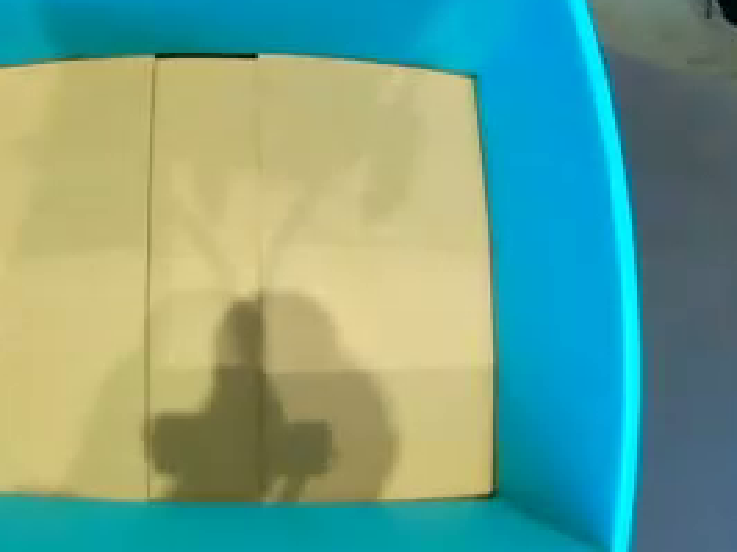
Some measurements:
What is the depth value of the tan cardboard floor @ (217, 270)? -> About 33.1 cm from the camera.
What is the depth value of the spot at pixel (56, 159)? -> About 31.9 cm from the camera.
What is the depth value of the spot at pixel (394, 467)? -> About 33.6 cm from the camera.
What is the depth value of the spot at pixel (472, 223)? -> About 37.1 cm from the camera.
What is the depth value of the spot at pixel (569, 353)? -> About 27.9 cm from the camera.
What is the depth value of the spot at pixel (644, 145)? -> About 42.3 cm from the camera.
